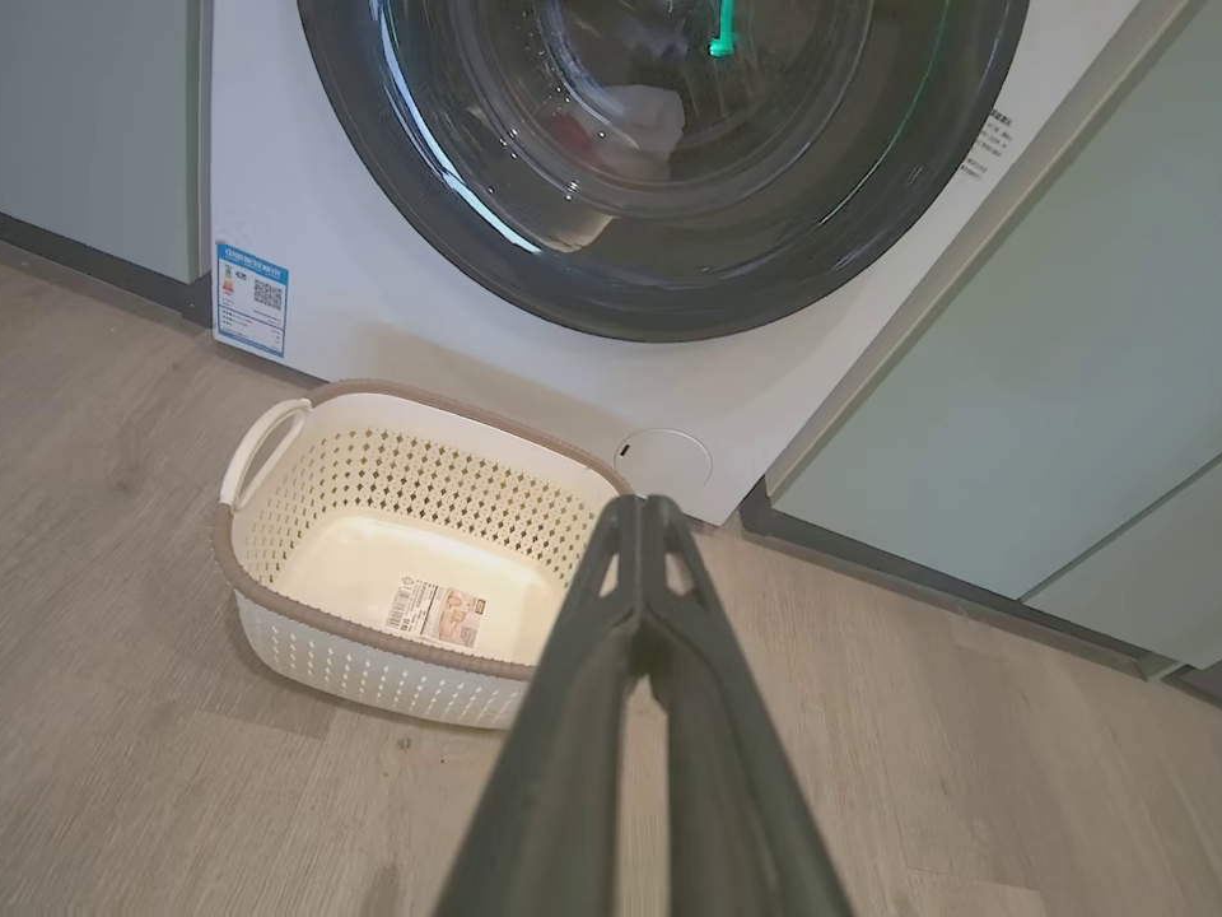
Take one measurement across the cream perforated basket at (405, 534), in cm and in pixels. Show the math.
Real size ≈ 24.9 cm
Opposite edges: (341, 696), (457, 404)
Size in the image = √((457 − 341)² + (696 − 404)²) = 314 px
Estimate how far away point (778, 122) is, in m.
0.475
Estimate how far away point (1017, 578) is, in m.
0.840
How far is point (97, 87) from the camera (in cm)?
48.7
